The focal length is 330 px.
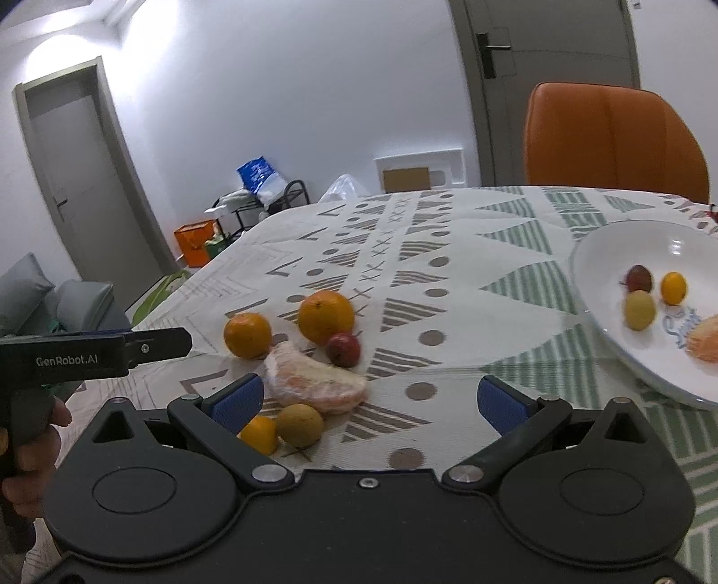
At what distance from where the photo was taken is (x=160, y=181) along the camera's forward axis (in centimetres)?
220.1

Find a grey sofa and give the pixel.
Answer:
(41, 297)

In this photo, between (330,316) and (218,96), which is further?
(218,96)

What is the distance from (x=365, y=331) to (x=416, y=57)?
1.55 m

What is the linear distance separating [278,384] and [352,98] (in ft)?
5.48

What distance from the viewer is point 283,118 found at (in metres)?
1.66

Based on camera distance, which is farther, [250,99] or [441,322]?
[250,99]

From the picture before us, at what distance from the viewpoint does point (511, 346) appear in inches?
7.90

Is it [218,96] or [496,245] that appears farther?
[218,96]

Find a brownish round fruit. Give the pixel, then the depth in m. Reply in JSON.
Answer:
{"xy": [299, 425], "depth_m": 0.172}

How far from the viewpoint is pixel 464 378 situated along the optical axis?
192 millimetres

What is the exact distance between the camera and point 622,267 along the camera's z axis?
0.21 meters

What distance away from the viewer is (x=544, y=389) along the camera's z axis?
0.17 m

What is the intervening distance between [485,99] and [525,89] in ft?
0.67

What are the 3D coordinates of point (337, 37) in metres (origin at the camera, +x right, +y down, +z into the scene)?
(-0.156, -1.290, 1.297)

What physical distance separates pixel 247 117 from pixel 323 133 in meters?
0.52

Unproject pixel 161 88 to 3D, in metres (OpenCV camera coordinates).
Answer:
(-1.476, -1.484, 1.697)

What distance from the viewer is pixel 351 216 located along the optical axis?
1.501 ft

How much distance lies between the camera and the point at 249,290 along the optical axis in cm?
34.2
